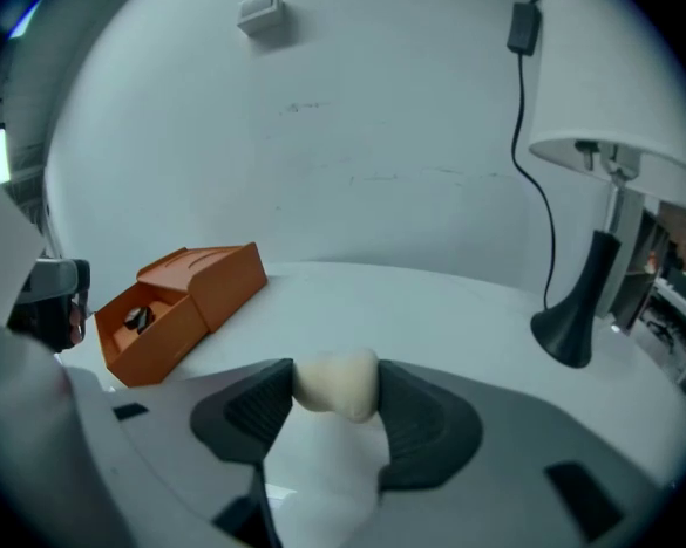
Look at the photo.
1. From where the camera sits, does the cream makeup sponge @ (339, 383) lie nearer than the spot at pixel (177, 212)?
yes
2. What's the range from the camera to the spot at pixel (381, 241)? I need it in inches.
13.9
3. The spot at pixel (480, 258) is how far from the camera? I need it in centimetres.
34.6
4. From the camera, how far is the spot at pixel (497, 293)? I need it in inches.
9.1
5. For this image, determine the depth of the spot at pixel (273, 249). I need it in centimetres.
38.5
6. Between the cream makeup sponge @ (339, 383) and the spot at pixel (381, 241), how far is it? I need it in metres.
0.307
